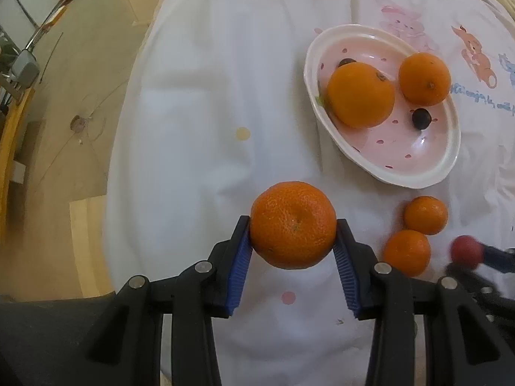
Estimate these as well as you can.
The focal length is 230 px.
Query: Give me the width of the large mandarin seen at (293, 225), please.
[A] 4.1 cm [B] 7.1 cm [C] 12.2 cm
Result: [A]
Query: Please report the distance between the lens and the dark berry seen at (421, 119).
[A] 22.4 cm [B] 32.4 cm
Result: [A]
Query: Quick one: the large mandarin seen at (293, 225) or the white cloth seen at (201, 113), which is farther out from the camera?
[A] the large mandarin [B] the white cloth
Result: [B]
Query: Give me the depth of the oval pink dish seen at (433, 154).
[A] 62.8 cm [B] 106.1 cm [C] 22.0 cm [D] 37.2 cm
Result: [C]
